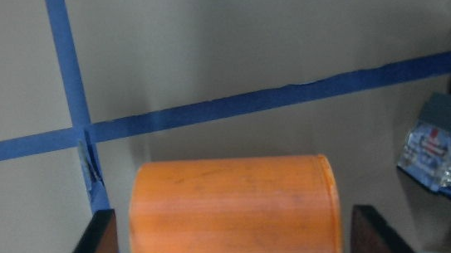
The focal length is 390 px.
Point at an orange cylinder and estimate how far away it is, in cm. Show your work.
Pixel: (265, 193)
Opposite edges: (129, 220), (339, 211)
Span in pixels = √((339 − 129)² + (220 − 211)²) = 210 px
Actual span ≈ 8.1 cm
Distance = focal length × actual span / span in pixels = 390 × 8.1 / 210 = 15.0 cm
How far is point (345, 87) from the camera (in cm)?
18.2
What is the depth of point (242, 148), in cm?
18.8
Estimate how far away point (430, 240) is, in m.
0.183
